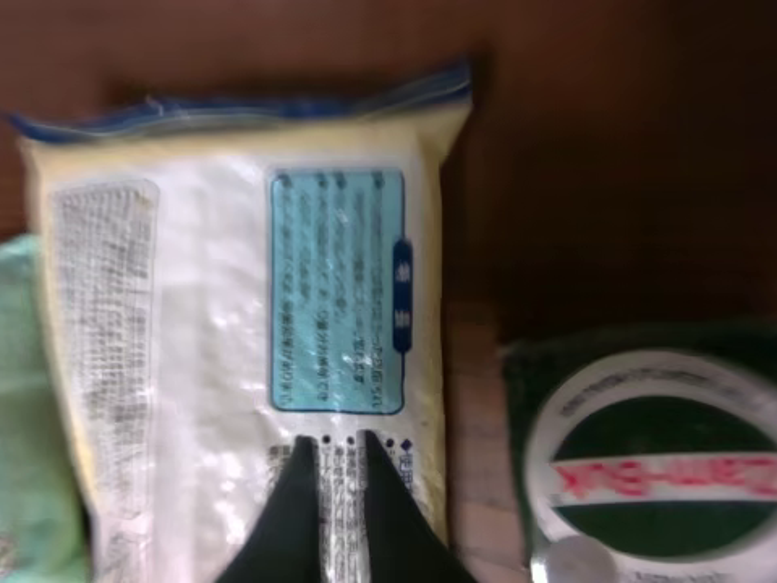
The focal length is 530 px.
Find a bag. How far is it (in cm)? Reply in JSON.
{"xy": [242, 235], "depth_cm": 13.3}
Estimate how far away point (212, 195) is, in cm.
13.4
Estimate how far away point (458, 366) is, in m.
0.150
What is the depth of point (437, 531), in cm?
13.3
